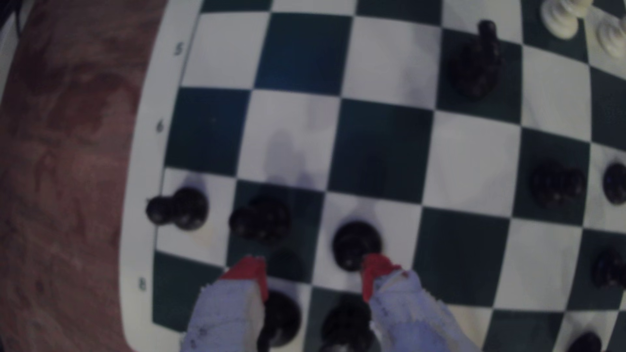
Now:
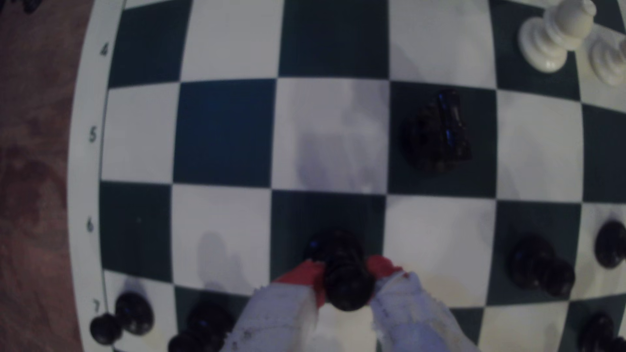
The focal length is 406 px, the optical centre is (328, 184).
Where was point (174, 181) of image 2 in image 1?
[255, 87]
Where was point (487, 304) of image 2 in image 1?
[513, 215]
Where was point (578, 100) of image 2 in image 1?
[587, 62]
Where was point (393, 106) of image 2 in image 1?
[443, 45]
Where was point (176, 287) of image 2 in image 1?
[238, 181]
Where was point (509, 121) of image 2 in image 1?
[531, 69]
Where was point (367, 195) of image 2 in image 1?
[419, 109]
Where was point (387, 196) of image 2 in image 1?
[435, 111]
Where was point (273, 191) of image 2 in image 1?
[342, 99]
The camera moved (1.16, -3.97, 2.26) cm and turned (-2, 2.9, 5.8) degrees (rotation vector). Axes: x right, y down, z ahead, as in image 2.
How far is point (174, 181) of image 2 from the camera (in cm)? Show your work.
Match in image 1: (255, 87)
Lens distortion: too large to triangulate
Depth by eye ≈ 13.0 cm
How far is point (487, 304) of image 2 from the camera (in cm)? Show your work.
Match in image 1: (513, 215)
Lens distortion: too large to triangulate
Depth by eye ≈ 12.0 cm
